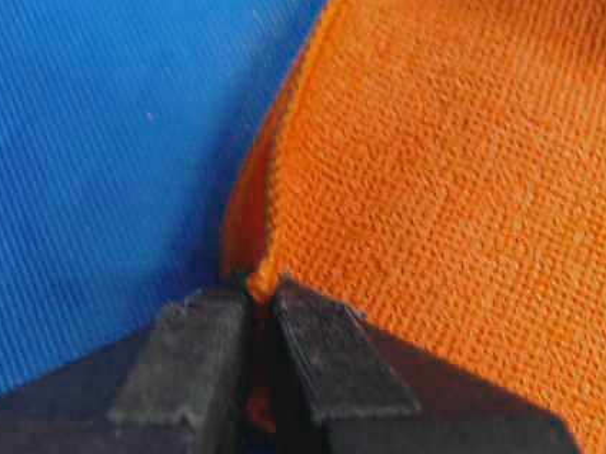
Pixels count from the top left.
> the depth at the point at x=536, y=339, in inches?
Around 6.8 inches.
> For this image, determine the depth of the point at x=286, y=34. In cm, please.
Around 19.2 centimetres.
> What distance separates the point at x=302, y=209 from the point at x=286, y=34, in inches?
Around 1.5 inches.
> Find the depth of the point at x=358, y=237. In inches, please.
Around 7.0 inches.
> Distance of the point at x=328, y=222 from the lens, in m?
Around 0.179 metres.
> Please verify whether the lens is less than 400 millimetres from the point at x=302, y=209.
Yes.
